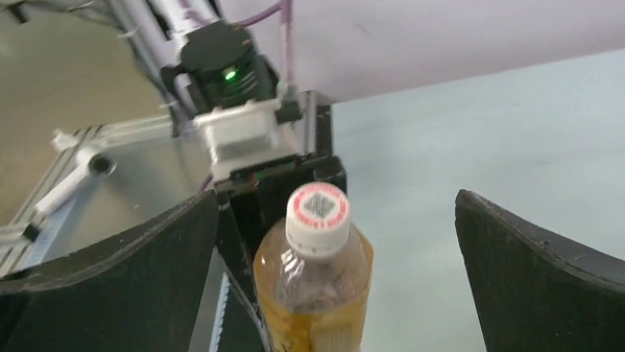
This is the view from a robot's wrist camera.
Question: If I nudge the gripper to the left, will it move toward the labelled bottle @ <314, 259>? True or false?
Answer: true

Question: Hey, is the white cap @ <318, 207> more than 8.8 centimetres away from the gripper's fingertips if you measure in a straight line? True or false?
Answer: false

